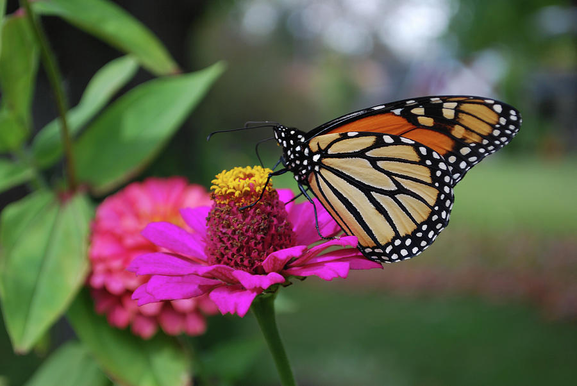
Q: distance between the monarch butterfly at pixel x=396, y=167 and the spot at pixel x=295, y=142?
2.6 cm

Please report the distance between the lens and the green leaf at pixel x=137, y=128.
20.0 cm

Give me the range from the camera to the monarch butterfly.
19.9 cm

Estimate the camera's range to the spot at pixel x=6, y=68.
18.4 cm

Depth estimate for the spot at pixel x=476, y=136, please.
19.5 cm

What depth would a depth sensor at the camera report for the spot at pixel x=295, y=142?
19.8 cm

